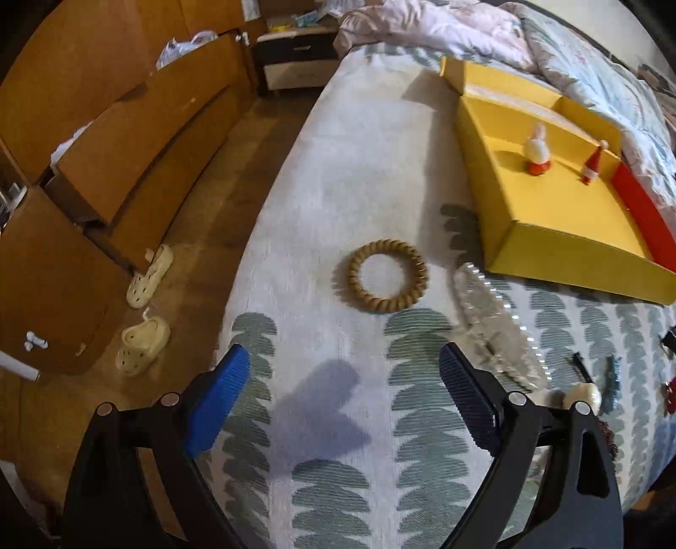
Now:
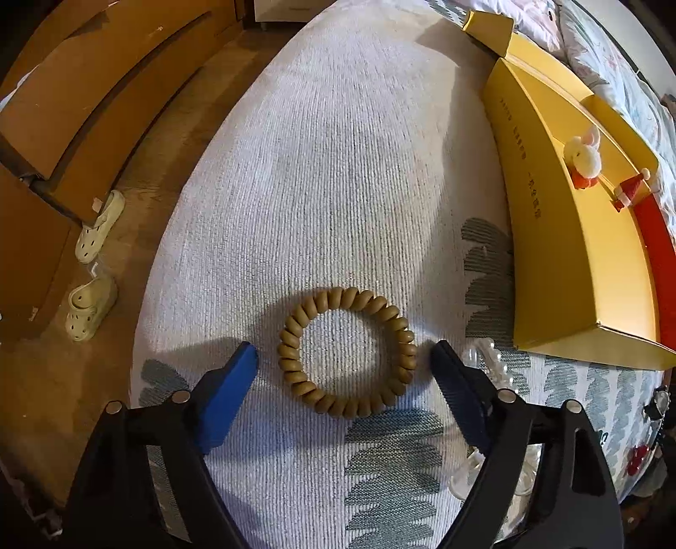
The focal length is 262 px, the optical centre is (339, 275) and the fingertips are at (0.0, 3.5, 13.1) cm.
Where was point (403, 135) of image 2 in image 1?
[397, 166]
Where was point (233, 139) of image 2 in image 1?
[290, 181]
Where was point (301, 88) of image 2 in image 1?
[328, 145]
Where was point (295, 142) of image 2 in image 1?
[331, 178]
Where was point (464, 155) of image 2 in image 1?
[438, 172]
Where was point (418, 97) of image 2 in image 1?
[406, 140]
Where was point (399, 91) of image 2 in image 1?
[392, 138]
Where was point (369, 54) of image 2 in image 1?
[369, 115]
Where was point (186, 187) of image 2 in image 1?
[261, 214]
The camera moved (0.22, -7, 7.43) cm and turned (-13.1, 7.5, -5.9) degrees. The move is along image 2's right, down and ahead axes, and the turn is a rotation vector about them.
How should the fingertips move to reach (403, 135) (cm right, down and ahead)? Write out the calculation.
Match in image 1: (397, 166)
Lens distortion: significant, but it mostly cancels in the depth
With the camera's turn undone = (397, 166) rotated by (13.1, -7.5, 5.9) degrees = (382, 97)
Shift in y = 97 − 135 = -38 px
Pixels from centre = 97 − 275 = -178 px
Depth = (focal length × move down − pixels from centre × move ahead) ÷ shift = (262 × (-7) − (-178) × 7.43) ÷ (-38) = (-1834 − (-1322.54)) ÷ (-38) = -511.46 ÷ (-38) = 13.5 cm
Right of the camera ≈ 3.8 cm
Down from the camera ≈ -8.3 cm
From the fingertips = (right, down, depth) − fingertips = (3.8, -8.3, 13.5) − (0.0, 3.5, 13.1) = (3.8, -11.8, 0.4) cm
Would closing now pinch that exact spot? no
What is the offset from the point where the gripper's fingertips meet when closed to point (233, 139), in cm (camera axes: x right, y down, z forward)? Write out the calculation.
Match in image 1: (290, 181)
Lens distortion: too large to triangulate
Estimated depth ≈ 15.1 cm
Right of the camera ≈ -7.2 cm
Down from the camera ≈ -9.3 cm
From the fingertips = (right, down, depth) − fingertips = (-7.2, -9.3, 15.1) − (0.0, 3.5, 13.1) = (-7.2, -12.8, 2.0) cm
Would closing now pinch that exact spot? no
